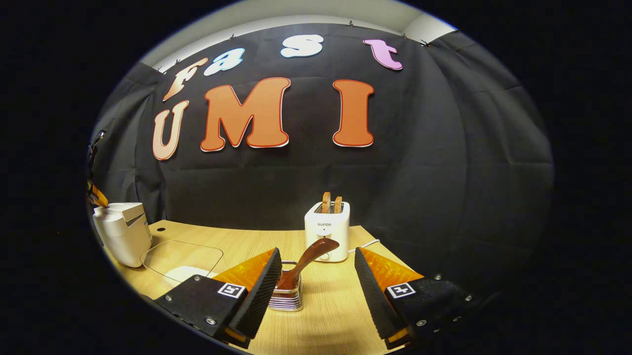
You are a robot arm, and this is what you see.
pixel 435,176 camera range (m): 0.49
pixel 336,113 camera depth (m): 0.51
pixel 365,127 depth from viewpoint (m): 0.53
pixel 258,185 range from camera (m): 0.54
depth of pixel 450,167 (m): 0.44
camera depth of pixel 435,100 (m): 0.46
